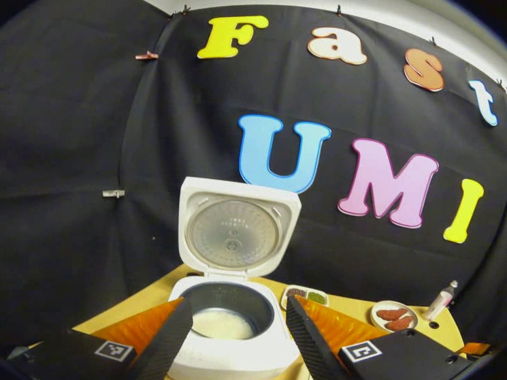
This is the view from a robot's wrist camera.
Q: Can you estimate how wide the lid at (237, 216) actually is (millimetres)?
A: approximately 239 millimeters
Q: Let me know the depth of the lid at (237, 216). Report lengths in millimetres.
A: approximately 437 millimeters
